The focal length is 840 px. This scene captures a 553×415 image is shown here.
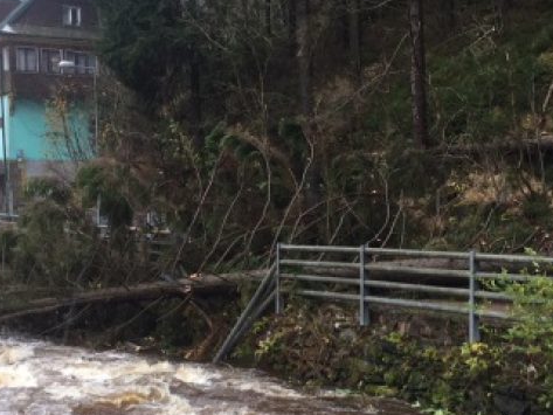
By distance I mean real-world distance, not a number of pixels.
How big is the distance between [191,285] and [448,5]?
16.1m

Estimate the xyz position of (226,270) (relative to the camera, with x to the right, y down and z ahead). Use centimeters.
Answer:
(-96, 123, 1651)

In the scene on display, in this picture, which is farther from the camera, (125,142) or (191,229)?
(125,142)

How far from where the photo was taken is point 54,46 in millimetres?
46294

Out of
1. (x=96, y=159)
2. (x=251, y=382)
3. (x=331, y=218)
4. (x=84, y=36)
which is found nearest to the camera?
(x=251, y=382)

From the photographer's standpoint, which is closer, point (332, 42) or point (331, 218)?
point (331, 218)

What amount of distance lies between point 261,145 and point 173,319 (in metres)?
3.82

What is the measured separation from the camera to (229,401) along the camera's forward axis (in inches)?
475

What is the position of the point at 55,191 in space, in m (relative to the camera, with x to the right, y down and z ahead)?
(-4.74, -0.34, 18.92)

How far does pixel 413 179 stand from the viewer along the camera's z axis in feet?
55.6

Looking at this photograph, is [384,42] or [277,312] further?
[384,42]

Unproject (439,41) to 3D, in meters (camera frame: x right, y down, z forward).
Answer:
(5.14, -5.27, 26.31)

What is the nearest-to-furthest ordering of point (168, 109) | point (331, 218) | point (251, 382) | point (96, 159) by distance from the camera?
point (251, 382) < point (331, 218) < point (96, 159) < point (168, 109)

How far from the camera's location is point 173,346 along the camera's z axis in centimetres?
1644

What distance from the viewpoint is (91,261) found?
17692 millimetres

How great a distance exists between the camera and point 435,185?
17.3 m

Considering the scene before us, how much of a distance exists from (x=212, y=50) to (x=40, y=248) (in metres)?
8.96

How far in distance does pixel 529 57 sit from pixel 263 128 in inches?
299

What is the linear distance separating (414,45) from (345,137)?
251 centimetres

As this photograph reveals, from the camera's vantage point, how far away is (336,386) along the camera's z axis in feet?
41.5

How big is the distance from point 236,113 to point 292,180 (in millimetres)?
7707

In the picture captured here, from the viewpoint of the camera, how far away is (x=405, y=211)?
1648cm

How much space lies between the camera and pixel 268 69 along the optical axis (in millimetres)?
23587
